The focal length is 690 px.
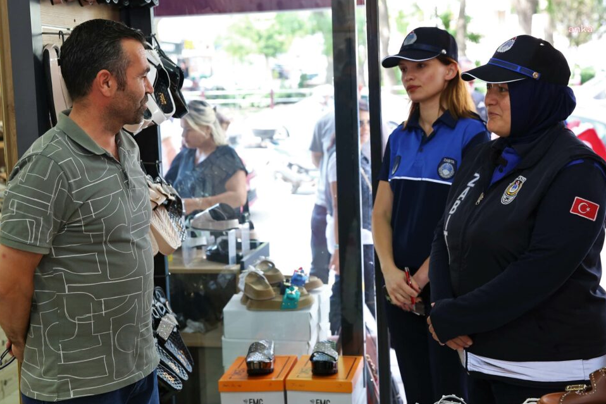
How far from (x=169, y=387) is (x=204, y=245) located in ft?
2.97

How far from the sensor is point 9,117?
7.33ft

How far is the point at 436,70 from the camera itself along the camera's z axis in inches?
103

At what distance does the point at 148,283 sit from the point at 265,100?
1.47m

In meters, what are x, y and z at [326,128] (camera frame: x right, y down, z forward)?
(0.11, -0.34, 3.19)

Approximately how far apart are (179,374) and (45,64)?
1.24m

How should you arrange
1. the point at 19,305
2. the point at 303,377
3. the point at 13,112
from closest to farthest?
1. the point at 19,305
2. the point at 13,112
3. the point at 303,377

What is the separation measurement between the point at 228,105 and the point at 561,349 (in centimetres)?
197

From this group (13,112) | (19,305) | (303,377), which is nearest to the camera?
(19,305)

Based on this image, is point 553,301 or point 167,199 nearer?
point 553,301

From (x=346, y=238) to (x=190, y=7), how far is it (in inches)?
51.2

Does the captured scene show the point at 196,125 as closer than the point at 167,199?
No

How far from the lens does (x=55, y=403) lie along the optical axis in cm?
178

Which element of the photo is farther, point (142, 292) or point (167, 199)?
point (167, 199)

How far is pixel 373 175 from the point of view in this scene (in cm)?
321

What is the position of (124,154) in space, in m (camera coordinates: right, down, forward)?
(-0.50, -0.13, 1.93)

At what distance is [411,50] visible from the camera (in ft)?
8.52

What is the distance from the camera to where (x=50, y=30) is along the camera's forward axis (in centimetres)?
231

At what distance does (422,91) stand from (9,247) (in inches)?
62.7

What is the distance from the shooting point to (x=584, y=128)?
300cm

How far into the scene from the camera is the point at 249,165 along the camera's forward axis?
326 cm

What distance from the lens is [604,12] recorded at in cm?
290

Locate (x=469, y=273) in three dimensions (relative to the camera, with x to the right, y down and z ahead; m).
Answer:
(0.48, 0.21, 1.97)
